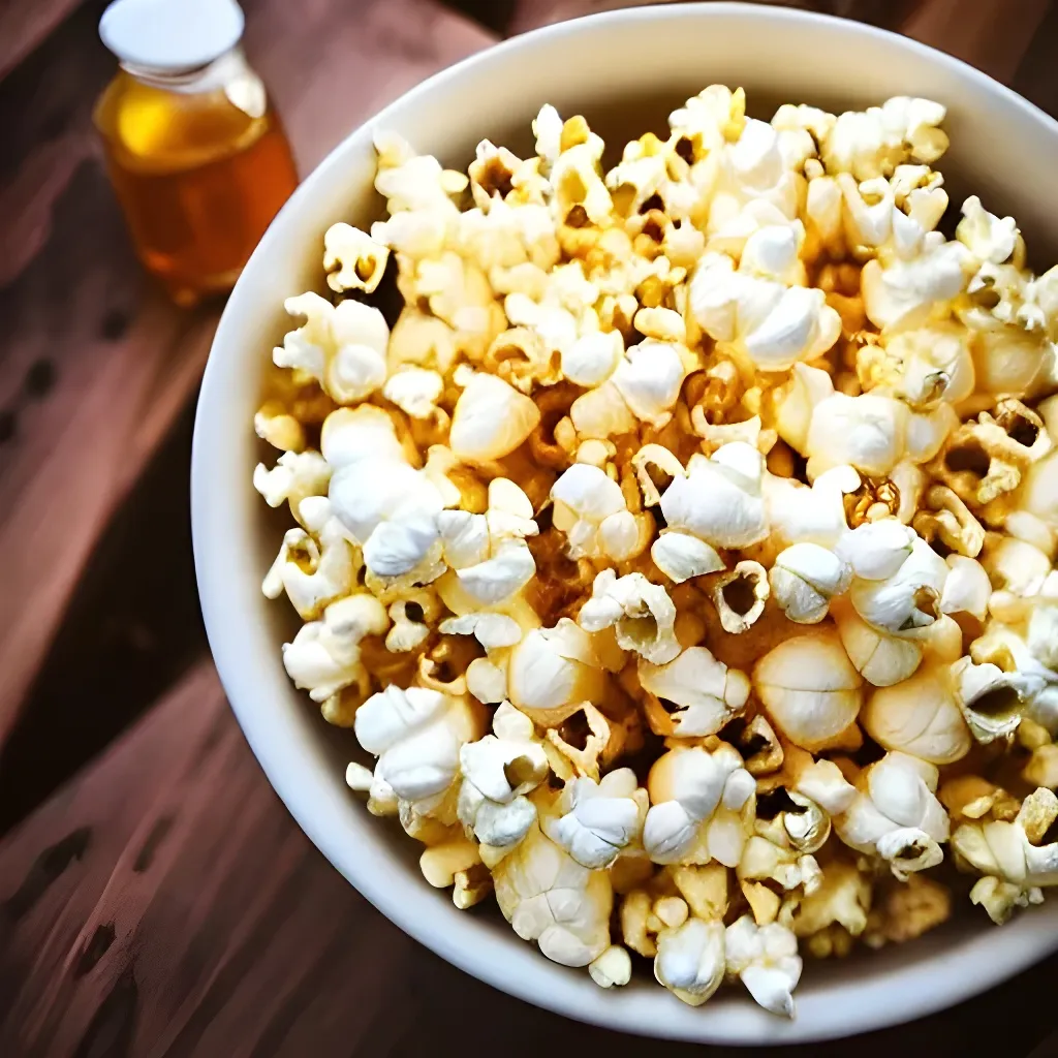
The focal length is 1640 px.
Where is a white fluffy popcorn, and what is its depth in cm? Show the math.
Pixel: (380, 490)
Opposite edges: (344, 409), (411, 568)
Apparent size = sqrt((411 - 344)^2 + (568 - 409)^2) = 173 px
Physical size ≈ 3.5 cm
Depth = focal length * physical size / apparent size = 1640 * 3.5 / 173 = 33.2 cm
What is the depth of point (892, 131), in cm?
35.8
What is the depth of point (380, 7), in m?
0.436
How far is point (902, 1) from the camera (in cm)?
42.0
